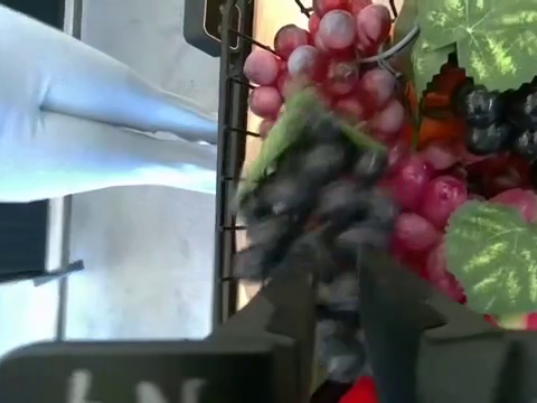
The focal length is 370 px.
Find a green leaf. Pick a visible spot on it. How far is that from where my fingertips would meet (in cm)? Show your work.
Where the fingertips would meet: pixel (338, 264), depth ≈ 10.9 cm
Green leaf: pixel (506, 256), depth ≈ 14.5 cm
Forward = object depth − fingertip depth = 14.5 − 10.9 = 3.6 cm
Right of the fingertips ≈ 7.1 cm
Down from the fingertips ≈ 0.3 cm
Total distance = √(forward² + right² + down²) = √(3.6² + 7.1² + 0.3²) = 8.0 cm
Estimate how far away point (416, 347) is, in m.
0.065
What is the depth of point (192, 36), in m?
0.320
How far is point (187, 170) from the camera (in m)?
0.880
